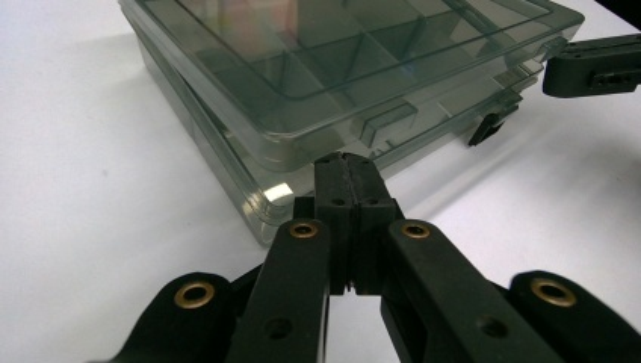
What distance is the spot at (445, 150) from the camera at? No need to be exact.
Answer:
roughly 200 mm
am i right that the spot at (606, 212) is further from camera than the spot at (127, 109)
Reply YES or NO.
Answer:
YES
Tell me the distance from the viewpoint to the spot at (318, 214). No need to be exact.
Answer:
roughly 82 mm
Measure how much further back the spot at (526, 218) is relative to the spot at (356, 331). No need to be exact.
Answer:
roughly 55 mm
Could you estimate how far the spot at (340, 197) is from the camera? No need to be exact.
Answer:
roughly 84 mm
